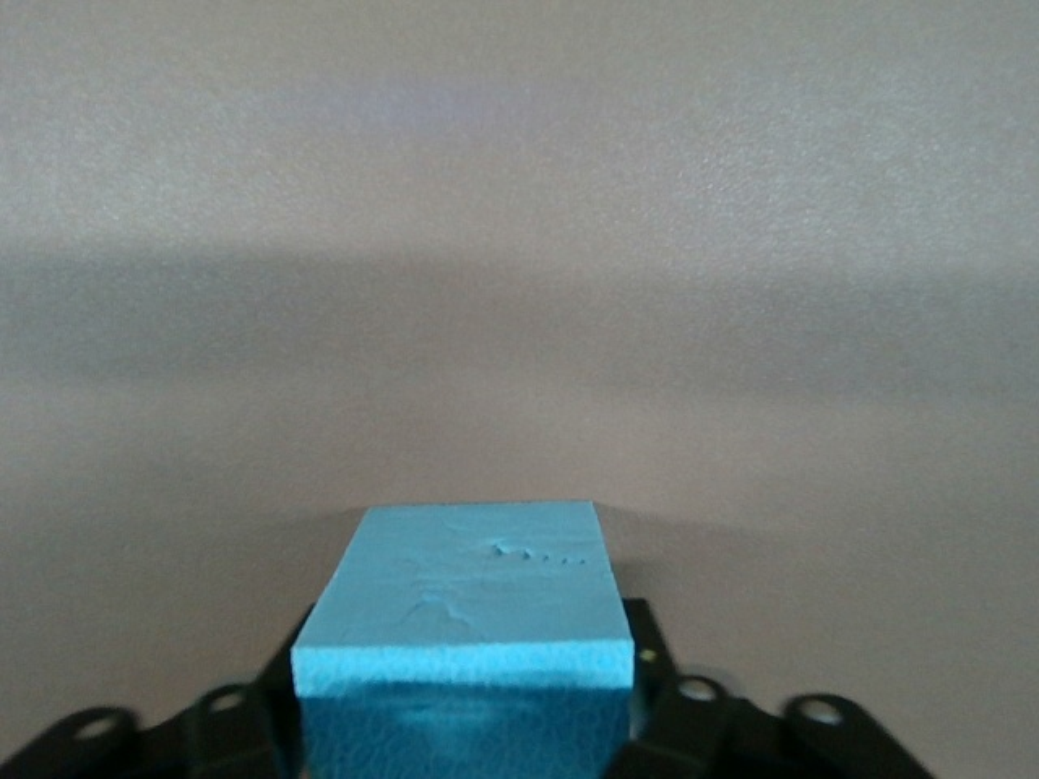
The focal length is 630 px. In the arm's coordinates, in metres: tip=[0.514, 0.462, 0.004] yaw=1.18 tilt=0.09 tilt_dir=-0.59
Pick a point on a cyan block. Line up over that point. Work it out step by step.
Cyan block: pixel (463, 649)
Going straight down, the gripper lands at: (481, 620)
Error right in the picture ~ 0.001 m
Error up in the picture ~ 0.026 m (measured parallel to the ground, though from here the point appears below the landing spot)
Picture right, in the arm's axes = (cos(yaw), sin(yaw)) = (cos(1.18), sin(1.18)) = (0.381, 0.925)
Picture up, in the arm's axes = (-sin(yaw), cos(yaw)) = (-0.925, 0.381)
Move = error right * picture right + error up * picture up = 0.001 * (0.381, 0.925) + 0.026 * (-0.925, 0.381) = (-0.024, 0.011) m
Goal = tip + move = (0.514, 0.462) + (-0.024, 0.011) = (0.490, 0.473) m
Length of the move = sqrt((-0.024)**2 + 0.011**2) = 0.026 m
Lined up before moving (within 0.02 m)? 0.026 >= 0.02, so no
